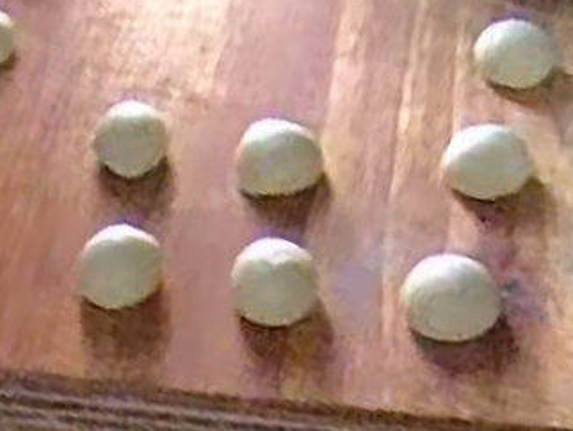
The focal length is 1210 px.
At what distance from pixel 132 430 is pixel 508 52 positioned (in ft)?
1.091

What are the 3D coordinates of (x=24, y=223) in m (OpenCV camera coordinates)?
(-0.150, 0.005, 0.685)

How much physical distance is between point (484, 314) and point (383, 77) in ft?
0.650

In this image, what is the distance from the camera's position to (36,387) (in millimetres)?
595

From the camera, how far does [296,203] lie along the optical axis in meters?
0.658

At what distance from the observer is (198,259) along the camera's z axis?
0.632 m

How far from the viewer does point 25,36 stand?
79.1 centimetres

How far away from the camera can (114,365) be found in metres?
0.587

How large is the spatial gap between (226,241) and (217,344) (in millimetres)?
66

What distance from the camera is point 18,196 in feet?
2.291

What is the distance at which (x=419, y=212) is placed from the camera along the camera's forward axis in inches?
25.81

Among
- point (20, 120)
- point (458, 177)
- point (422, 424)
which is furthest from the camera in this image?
point (20, 120)

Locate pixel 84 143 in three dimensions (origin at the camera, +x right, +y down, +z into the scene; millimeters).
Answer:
(-122, -44, 727)

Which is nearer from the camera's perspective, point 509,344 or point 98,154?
point 509,344

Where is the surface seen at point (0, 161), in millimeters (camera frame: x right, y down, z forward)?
(-172, -33, 723)

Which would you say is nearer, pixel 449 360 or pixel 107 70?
pixel 449 360

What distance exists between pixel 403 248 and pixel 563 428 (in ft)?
0.436

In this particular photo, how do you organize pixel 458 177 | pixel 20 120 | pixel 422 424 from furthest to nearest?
1. pixel 20 120
2. pixel 458 177
3. pixel 422 424

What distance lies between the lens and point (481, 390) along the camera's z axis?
567 millimetres

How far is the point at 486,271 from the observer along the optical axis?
0.603m

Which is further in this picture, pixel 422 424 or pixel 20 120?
pixel 20 120

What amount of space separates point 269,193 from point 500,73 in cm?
18.2

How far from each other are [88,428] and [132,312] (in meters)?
0.060
